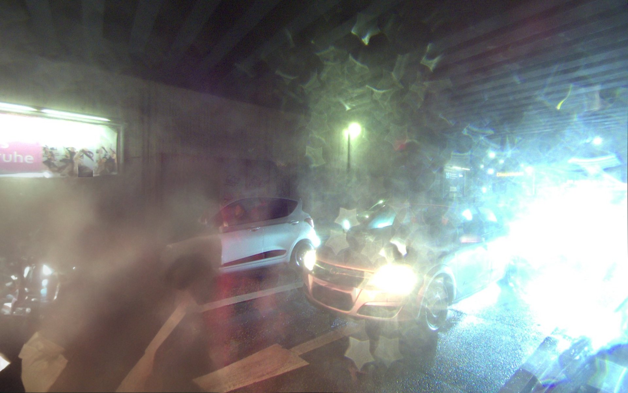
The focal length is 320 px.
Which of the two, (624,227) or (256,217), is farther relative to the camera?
(624,227)

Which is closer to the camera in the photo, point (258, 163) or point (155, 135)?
point (155, 135)

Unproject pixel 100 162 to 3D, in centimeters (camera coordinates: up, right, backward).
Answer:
(83, -599, -931)

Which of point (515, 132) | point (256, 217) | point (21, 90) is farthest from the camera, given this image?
point (515, 132)

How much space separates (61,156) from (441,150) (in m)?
21.8

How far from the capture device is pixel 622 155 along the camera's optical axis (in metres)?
51.7

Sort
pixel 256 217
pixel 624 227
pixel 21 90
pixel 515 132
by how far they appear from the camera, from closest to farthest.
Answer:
pixel 256 217 < pixel 21 90 < pixel 624 227 < pixel 515 132

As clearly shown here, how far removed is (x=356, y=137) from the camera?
17.1 meters

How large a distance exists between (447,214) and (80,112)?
9176 millimetres

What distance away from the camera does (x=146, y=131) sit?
33.6 feet

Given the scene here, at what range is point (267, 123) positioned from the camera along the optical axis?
1325 cm

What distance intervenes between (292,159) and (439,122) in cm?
895

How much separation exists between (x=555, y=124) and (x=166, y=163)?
19795mm

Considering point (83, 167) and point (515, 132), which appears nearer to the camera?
point (83, 167)

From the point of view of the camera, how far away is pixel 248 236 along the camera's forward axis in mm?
5563

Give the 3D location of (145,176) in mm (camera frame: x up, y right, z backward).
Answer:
(485, -5199, -10256)

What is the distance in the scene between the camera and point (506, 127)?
18839mm

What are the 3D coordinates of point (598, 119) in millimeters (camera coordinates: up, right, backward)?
(3633, 14941, -16834)

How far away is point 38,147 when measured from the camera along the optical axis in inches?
331

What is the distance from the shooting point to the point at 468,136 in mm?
22423

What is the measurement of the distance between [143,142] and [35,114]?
2622 millimetres

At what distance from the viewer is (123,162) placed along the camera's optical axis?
381 inches

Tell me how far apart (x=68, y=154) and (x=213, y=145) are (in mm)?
4265
